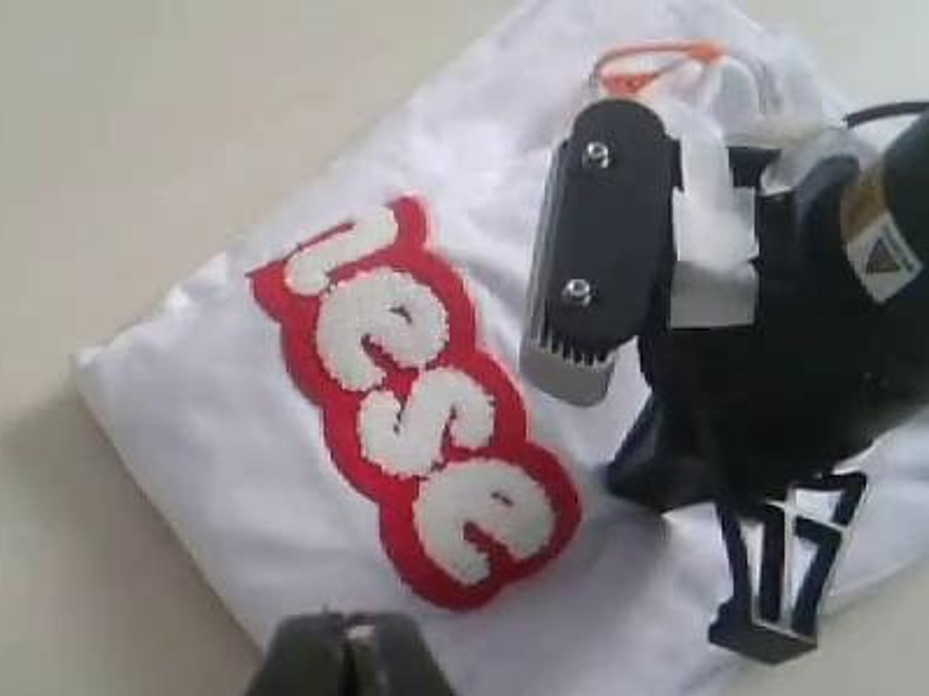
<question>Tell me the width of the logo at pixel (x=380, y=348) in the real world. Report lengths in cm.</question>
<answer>6.8 centimeters.</answer>
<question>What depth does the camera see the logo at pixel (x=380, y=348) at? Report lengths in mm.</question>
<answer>399 millimeters.</answer>
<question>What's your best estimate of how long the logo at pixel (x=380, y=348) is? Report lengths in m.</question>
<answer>0.141 meters.</answer>
